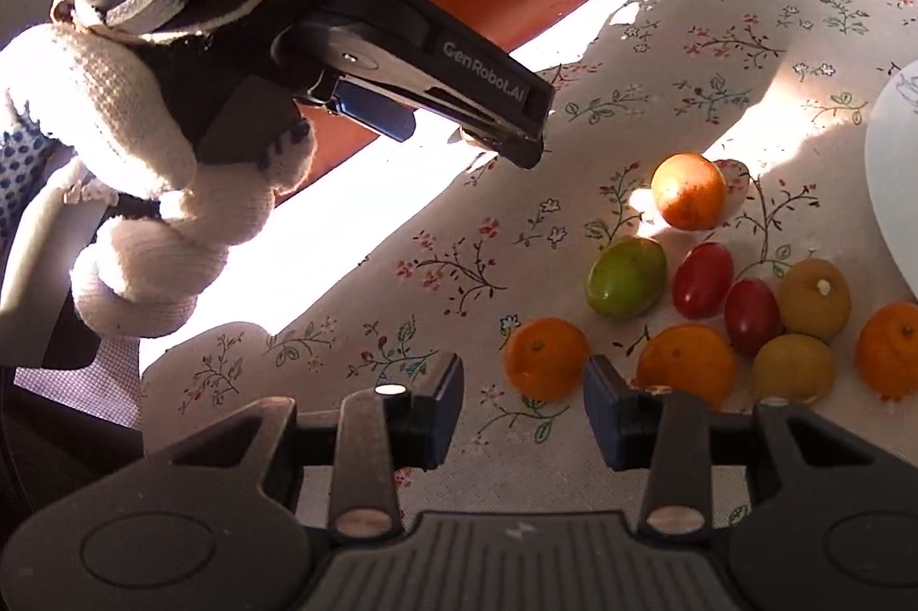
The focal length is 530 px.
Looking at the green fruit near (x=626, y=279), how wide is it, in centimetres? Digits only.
3.0
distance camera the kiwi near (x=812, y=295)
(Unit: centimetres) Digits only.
15.6
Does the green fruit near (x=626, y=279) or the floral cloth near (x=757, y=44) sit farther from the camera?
floral cloth
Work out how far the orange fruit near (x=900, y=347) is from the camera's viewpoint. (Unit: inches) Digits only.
5.3
